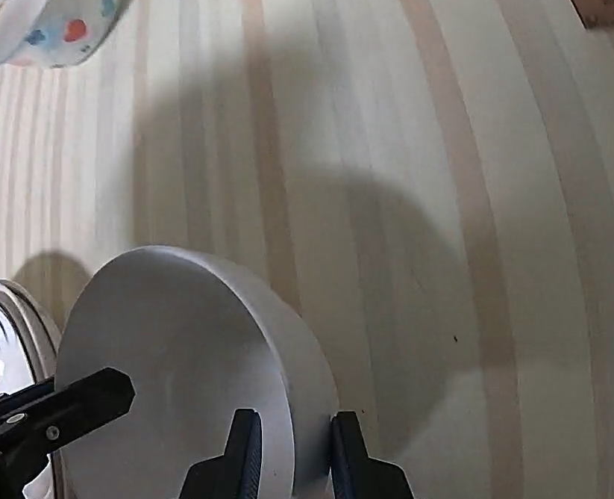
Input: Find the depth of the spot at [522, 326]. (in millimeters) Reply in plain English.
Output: Measured from the camera, the spot at [522, 326] is 133 mm away.
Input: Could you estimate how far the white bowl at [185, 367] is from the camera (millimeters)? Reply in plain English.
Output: From where the picture was taken, the white bowl at [185, 367] is about 171 mm away.
